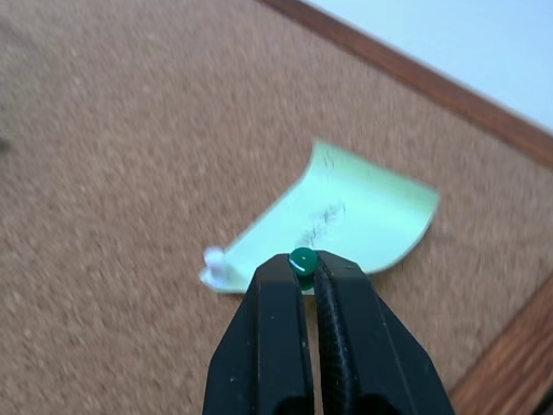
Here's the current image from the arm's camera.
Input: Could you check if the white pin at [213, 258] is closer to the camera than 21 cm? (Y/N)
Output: Y
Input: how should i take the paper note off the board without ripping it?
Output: pull out whatever is pinning it first, then lift the note gently by its edge.
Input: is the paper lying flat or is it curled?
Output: it's curled, with its free end bending up away from the board.
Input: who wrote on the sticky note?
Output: i can't tell who wrote it from the photo.
